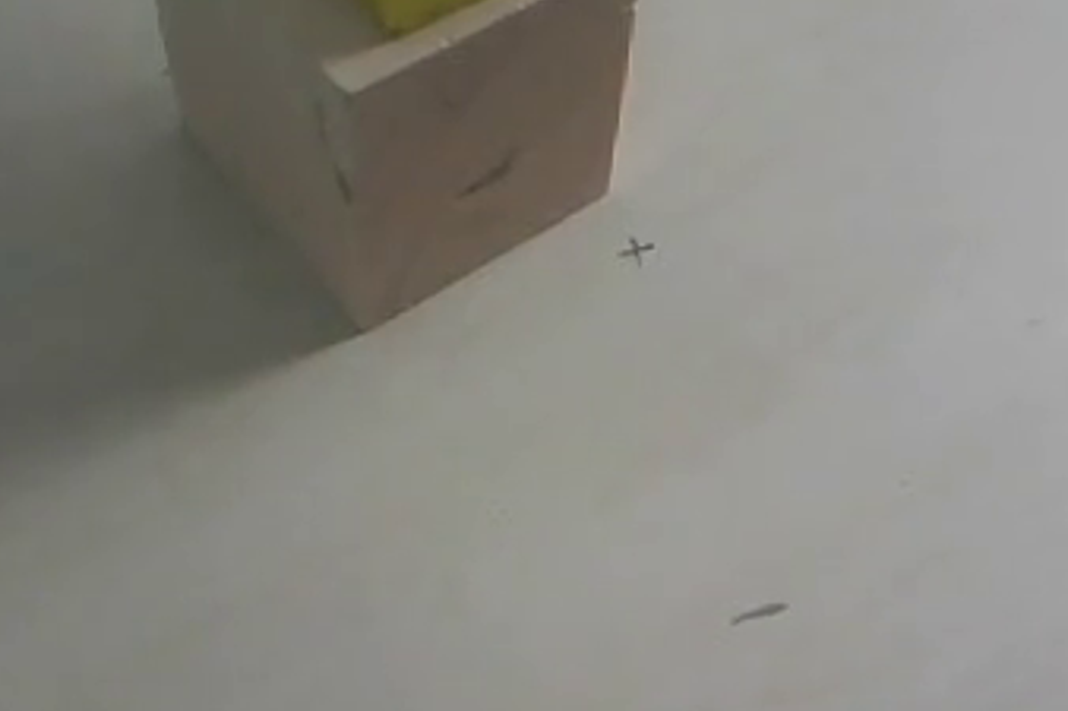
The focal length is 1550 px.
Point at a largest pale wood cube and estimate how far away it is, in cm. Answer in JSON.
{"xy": [409, 156], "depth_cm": 33.5}
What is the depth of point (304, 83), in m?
0.318
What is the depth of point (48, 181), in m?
0.388
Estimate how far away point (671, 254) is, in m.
0.398
